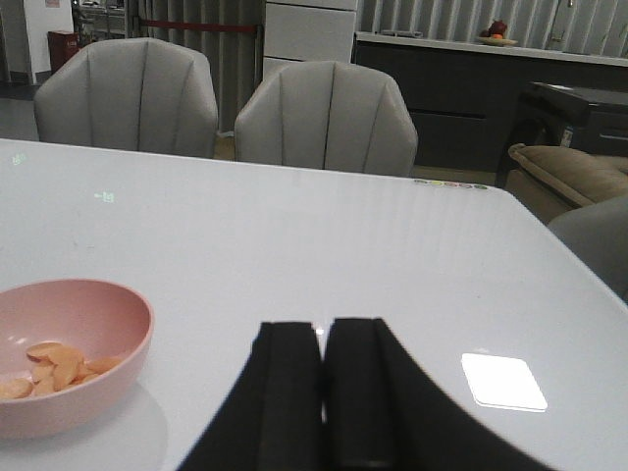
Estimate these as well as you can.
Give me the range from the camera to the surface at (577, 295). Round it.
56 cm
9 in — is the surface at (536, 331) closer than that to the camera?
no
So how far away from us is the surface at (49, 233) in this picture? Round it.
58 cm
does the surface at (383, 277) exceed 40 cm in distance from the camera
yes
